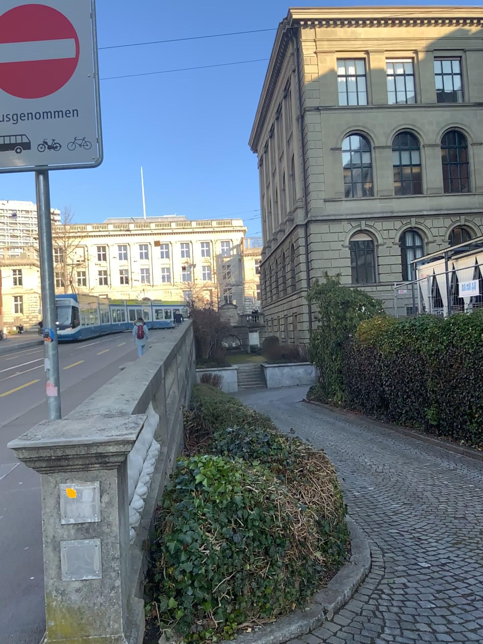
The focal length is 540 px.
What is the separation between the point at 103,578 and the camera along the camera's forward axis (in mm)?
2318

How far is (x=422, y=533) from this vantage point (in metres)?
4.84

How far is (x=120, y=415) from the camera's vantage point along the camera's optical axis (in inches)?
105

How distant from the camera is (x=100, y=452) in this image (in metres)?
2.30

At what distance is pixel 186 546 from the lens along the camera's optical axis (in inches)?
111

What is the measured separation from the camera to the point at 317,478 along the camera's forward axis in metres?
4.32

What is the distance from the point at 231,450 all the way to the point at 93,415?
217 centimetres

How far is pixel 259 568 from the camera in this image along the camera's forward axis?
9.80 ft

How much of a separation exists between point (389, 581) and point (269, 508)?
1411mm

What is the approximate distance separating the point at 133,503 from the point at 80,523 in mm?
300

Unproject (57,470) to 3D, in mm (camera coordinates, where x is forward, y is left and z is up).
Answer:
(2312, 786, -670)

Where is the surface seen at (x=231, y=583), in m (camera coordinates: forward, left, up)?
(2.88, 0.05, -1.44)

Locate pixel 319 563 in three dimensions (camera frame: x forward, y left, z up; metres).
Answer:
(3.61, -0.53, -1.67)

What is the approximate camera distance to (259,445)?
182 inches

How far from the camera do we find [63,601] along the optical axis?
2.32m
